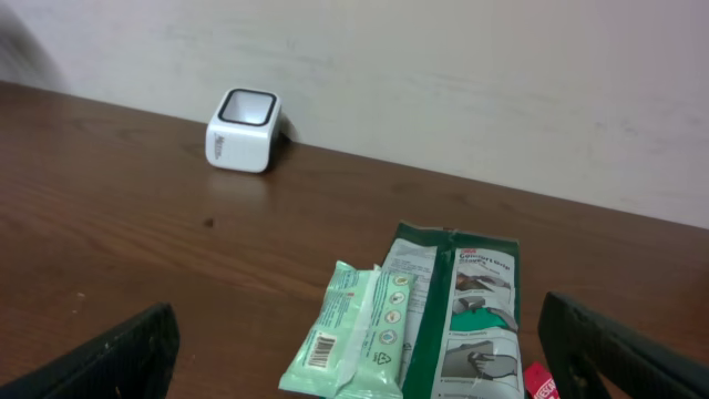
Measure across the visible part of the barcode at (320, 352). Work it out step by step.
True span ≈ 2.2 cm
Endpoints: (316, 366), (327, 336)
Span in pixels = sqrt((327 - 316)^2 + (366 - 336)^2) = 32 px
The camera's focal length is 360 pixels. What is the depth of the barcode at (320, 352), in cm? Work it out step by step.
Distance = focal length * true span / span in pixels = 360 * 2.2 / 32 = 24.8 cm
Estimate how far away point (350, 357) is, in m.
0.25
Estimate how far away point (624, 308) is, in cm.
38.2
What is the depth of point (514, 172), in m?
0.60
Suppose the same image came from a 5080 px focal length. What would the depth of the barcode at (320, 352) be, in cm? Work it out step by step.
Distance = focal length * true span / span in pixels = 5080 * 2.2 / 32 = 349.2 cm
